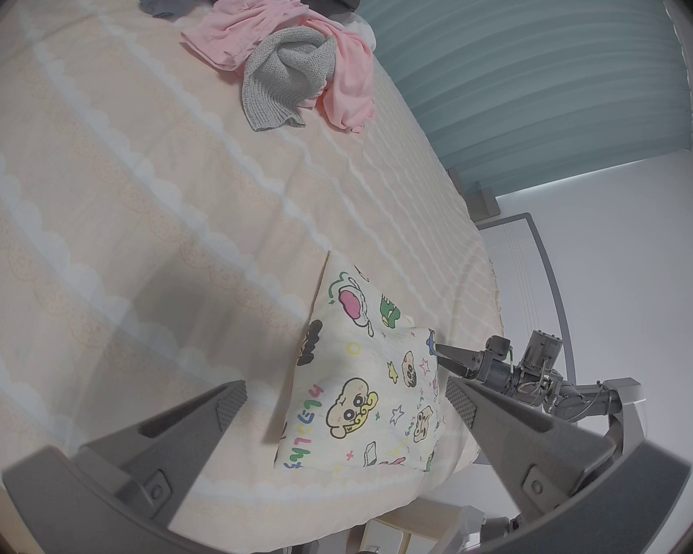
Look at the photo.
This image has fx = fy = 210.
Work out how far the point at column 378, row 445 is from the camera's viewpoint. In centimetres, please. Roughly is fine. 16 cm
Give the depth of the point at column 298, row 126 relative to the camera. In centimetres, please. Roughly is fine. 23 cm
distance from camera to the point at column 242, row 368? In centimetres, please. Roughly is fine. 14 cm
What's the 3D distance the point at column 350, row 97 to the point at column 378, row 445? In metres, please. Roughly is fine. 0.42 m
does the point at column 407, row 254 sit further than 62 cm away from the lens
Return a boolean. false
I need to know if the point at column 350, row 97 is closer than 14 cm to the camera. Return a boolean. false
